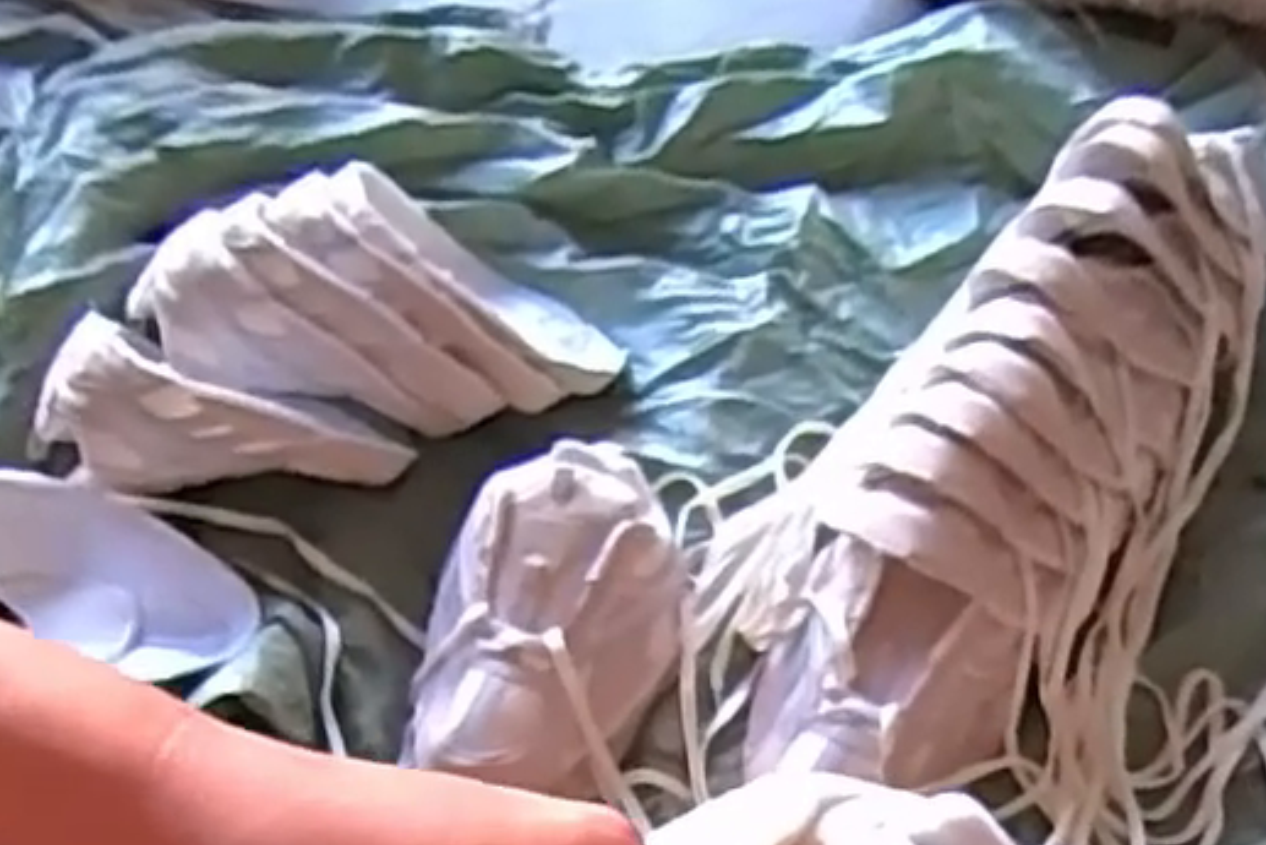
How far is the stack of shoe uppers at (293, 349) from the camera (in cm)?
102.4
